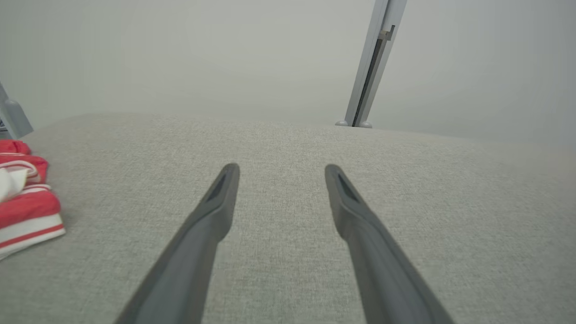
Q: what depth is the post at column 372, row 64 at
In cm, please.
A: 59.8cm.
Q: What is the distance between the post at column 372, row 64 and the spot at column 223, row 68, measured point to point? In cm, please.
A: 39.3cm.
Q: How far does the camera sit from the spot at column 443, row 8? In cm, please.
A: 50.1cm.
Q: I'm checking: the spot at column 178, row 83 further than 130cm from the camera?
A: No.
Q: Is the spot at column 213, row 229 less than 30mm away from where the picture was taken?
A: No.
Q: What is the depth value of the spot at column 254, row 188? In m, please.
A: 0.221m.
